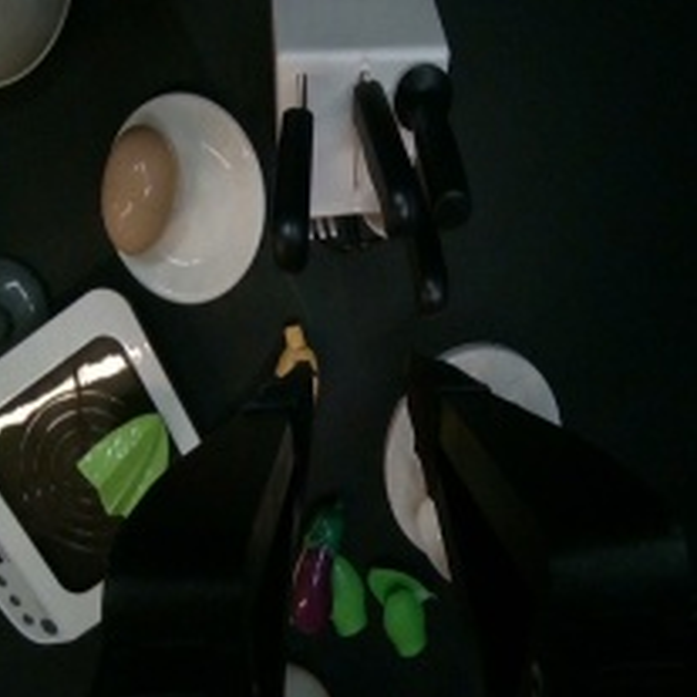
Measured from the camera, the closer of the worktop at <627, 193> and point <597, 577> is point <597, 577>.
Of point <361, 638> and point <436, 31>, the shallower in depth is point <436, 31>.
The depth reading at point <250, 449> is 97 mm.
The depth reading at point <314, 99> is 214 mm.
